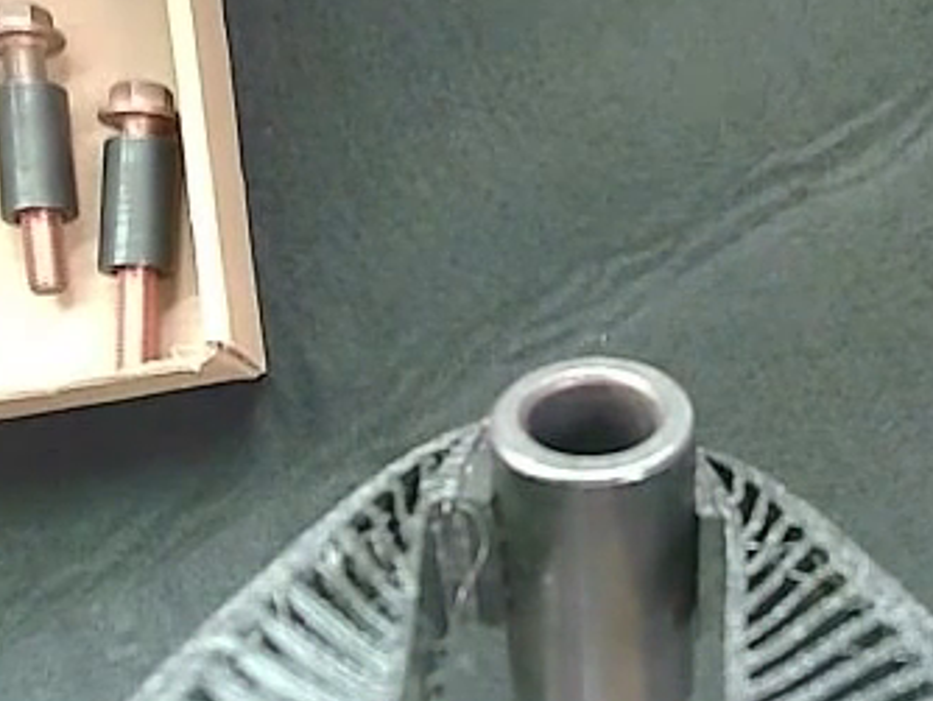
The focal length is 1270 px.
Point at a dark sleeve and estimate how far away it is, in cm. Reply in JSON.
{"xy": [596, 587], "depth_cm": 11.8}
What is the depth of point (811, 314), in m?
0.329
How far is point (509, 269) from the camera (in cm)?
33.1
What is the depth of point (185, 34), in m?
0.300
